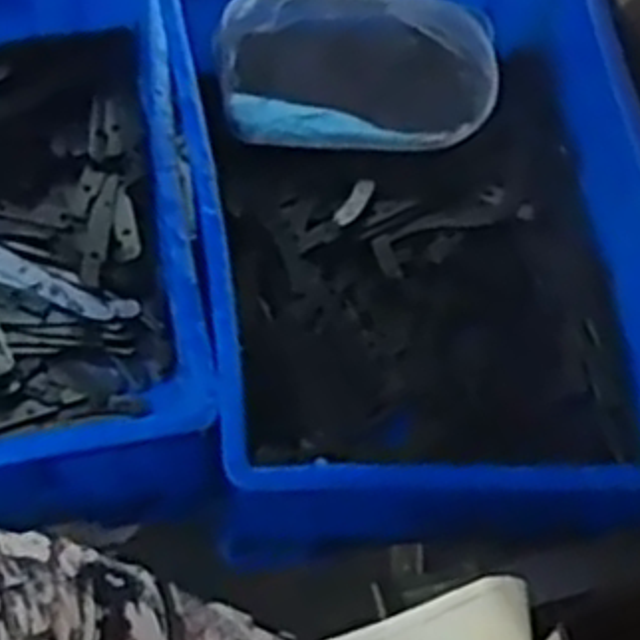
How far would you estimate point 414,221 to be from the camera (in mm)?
848

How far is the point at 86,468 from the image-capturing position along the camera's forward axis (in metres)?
0.66

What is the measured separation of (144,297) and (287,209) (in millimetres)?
120

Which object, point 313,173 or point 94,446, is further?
point 313,173

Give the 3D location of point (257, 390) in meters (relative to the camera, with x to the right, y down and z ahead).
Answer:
(-0.041, 0.046, 0.776)

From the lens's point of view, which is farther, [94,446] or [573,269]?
[573,269]

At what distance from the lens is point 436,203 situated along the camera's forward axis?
0.85 meters

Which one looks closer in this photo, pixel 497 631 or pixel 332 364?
pixel 497 631

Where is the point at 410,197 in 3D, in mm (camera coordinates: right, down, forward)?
(64, -88, 853)

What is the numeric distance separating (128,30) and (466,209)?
11.33 inches

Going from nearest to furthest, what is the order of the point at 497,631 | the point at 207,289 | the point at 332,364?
the point at 497,631 → the point at 207,289 → the point at 332,364

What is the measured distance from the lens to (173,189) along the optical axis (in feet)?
2.40

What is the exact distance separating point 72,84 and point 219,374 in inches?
12.54

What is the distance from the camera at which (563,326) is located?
81.2 cm

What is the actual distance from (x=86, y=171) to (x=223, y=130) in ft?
0.34

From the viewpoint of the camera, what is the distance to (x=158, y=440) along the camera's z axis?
0.65 metres

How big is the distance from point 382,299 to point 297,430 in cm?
12.2

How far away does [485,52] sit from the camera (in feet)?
2.75

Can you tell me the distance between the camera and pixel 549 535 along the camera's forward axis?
0.73 m

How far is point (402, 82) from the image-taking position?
84.3cm

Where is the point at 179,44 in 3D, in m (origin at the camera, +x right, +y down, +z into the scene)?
(-0.095, -0.186, 0.793)

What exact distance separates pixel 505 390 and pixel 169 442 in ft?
0.80

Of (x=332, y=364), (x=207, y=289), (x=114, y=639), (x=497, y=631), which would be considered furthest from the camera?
(x=332, y=364)
